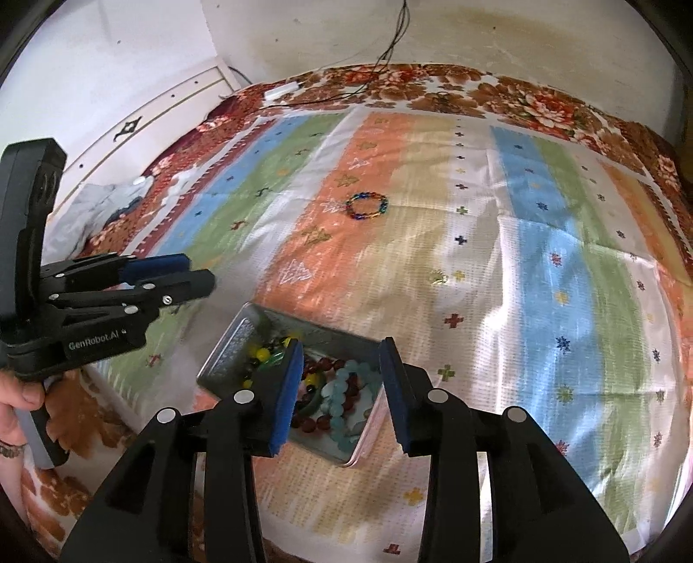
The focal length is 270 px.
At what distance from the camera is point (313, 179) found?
45.4 cm

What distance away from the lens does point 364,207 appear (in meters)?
0.384

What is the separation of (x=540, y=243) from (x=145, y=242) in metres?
0.704

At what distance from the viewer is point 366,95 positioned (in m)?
0.705

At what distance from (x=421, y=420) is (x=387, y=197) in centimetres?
36.4

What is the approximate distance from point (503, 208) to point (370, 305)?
0.249 metres

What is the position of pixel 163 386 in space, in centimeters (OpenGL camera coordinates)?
(-21.9, -12.4, -24.8)

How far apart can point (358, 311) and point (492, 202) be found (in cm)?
26.5

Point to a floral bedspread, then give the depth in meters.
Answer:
(433, 85), 0.671 meters

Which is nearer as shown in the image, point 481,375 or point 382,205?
point 481,375

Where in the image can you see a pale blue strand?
(337, 393)

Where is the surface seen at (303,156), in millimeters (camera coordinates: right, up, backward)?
(-88, 269, -514)

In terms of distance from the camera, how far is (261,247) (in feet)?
1.190

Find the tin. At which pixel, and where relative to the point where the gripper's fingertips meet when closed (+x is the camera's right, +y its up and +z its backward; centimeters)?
(238, 341), offset (-10.0, -1.7, -9.8)

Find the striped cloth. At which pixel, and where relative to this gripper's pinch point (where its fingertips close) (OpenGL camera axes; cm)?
(542,281), offset (23.7, 4.0, -13.0)

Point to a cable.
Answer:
(390, 47)

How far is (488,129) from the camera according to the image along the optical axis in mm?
507

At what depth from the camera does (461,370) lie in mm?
220

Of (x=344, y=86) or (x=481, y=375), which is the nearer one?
(x=481, y=375)

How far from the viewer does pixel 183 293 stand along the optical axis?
0.133 m

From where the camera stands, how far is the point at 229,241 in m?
0.383

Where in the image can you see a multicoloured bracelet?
[365, 205]

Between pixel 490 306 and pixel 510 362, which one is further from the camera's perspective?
pixel 490 306
